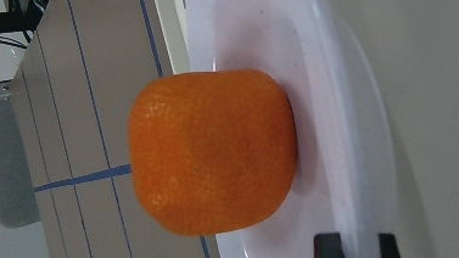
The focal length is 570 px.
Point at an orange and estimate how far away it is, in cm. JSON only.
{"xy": [211, 133], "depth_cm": 22.7}
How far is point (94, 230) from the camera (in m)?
0.77
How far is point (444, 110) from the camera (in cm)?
20.8
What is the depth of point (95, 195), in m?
0.73
